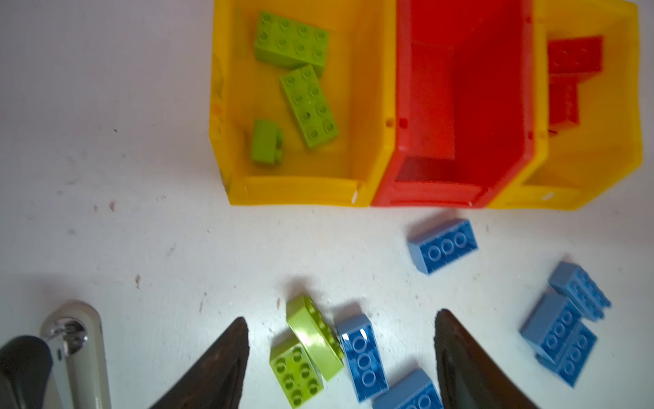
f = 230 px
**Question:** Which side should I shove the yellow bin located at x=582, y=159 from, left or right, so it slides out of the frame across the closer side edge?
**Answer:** Left

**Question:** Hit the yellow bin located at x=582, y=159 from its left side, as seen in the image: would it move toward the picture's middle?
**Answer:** No

